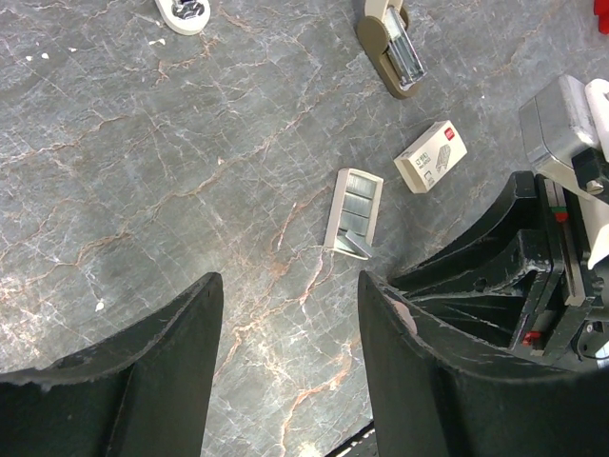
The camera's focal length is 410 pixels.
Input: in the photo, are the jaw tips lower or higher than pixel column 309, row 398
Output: higher
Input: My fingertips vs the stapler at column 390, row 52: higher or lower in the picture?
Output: lower
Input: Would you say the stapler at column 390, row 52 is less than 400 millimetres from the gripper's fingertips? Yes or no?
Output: yes
